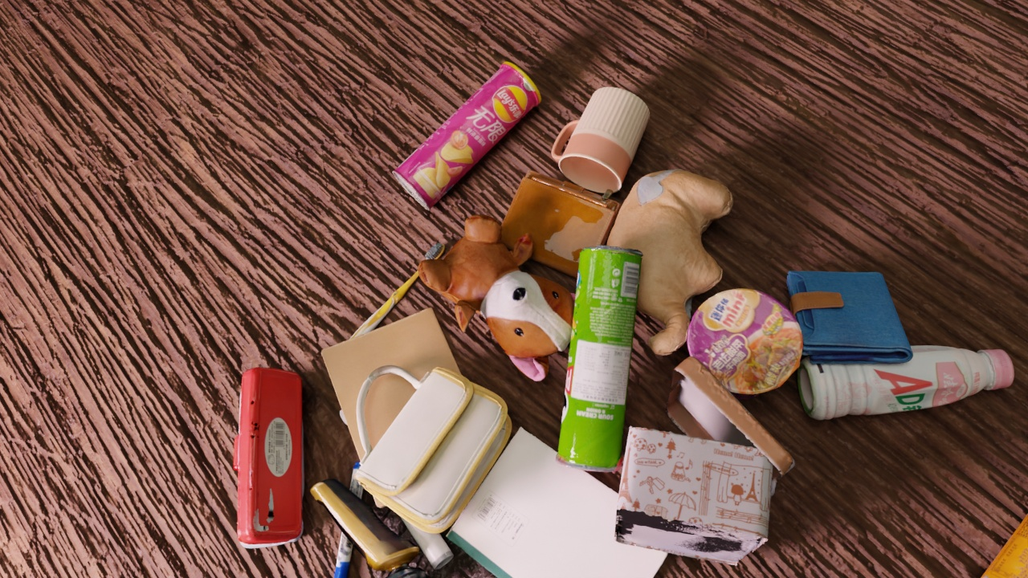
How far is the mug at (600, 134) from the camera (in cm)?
92.7
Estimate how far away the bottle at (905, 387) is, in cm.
75.9
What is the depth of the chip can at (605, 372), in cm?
79.5
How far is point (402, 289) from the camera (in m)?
0.930
